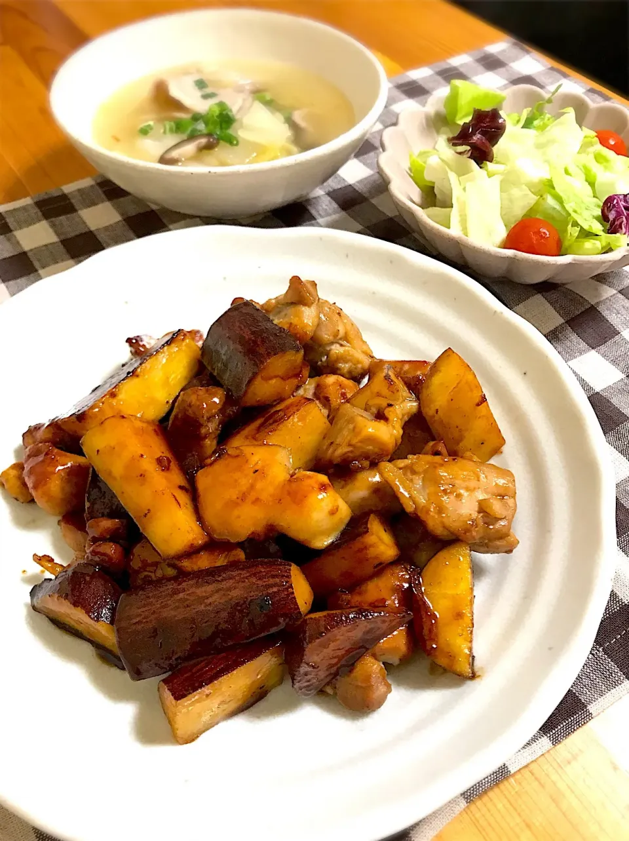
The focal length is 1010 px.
<question>Set the gripper width for the chicken piece at column 457, row 498: how wide is it?</question>
<answer>It's about 29 millimetres across.</answer>
<question>How wide does the hand have to open to take the sweet potato piece at column 206, row 614?</question>
<answer>Looks like 26 millimetres.</answer>
<question>What would a ruler say the sweet potato piece at column 206, row 614 is, lengthwise?</question>
<answer>Around 63 millimetres long.</answer>
